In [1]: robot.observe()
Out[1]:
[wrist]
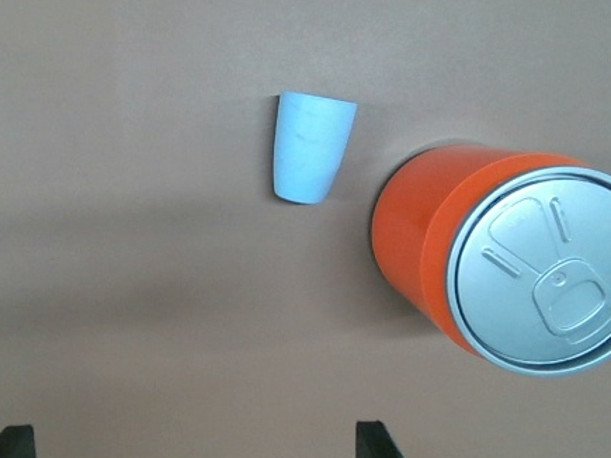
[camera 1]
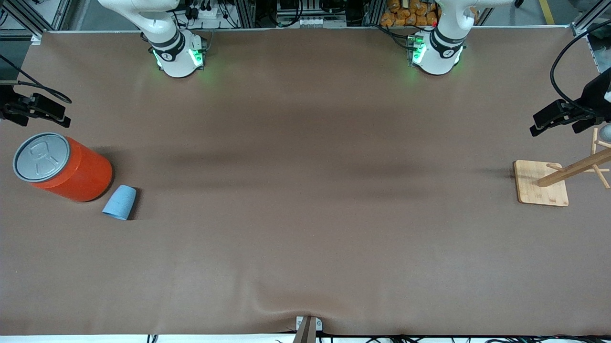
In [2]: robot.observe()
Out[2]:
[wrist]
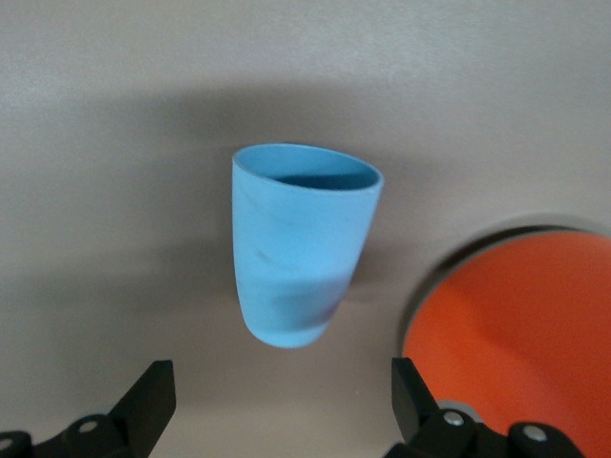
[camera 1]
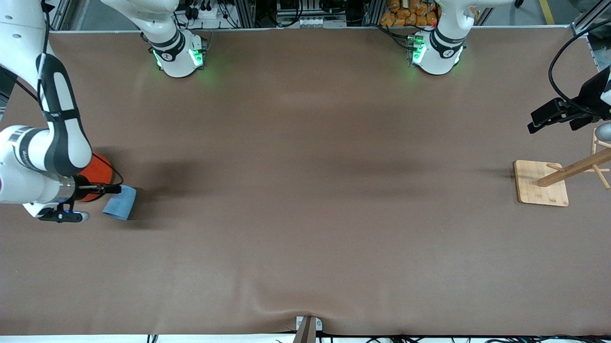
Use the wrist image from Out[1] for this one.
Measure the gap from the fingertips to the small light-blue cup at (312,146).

About 404 mm straight-line.

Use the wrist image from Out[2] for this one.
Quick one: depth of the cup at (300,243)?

Depth: 181 mm.

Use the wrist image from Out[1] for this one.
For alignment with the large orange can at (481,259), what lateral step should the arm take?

It comes to 200 mm right.

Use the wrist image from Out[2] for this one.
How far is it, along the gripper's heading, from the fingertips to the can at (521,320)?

Looks like 13 mm.

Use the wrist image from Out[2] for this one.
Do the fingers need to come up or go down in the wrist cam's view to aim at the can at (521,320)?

Up, in its own frame.

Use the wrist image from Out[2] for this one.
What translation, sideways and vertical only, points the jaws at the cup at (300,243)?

Shift 7 mm right and 51 mm up.

